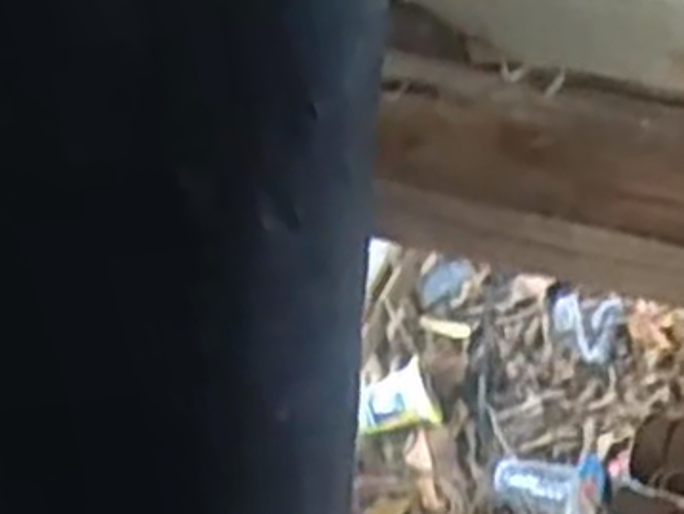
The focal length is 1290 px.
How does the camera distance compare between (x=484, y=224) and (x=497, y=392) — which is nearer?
(x=484, y=224)

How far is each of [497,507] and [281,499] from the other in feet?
2.551

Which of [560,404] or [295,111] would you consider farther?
[560,404]

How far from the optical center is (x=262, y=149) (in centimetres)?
38.8

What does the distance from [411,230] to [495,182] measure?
0.265 feet

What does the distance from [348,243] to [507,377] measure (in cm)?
88.9

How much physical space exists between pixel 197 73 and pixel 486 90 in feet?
1.073

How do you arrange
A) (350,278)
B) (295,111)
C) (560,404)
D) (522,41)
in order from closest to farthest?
(295,111)
(350,278)
(522,41)
(560,404)

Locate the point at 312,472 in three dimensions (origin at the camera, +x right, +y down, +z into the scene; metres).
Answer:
(-0.011, 0.077, 0.461)

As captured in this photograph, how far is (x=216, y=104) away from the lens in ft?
1.264

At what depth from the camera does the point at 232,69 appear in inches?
15.01

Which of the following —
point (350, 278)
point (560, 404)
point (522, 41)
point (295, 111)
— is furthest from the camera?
point (560, 404)

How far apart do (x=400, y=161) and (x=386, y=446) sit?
24.56 inches

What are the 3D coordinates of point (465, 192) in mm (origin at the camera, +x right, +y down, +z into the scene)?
(67, -35, 698)

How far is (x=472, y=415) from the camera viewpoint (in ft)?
4.173

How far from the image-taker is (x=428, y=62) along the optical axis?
71.6 centimetres

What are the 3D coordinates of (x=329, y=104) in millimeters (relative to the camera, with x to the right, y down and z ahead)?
(-3, -45, 390)

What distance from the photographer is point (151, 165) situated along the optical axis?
396 mm

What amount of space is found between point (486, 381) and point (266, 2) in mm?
958

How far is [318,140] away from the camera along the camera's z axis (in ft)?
1.291

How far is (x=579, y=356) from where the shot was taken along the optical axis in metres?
1.290

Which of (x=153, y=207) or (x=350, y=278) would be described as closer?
(x=153, y=207)

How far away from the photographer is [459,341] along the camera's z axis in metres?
1.317
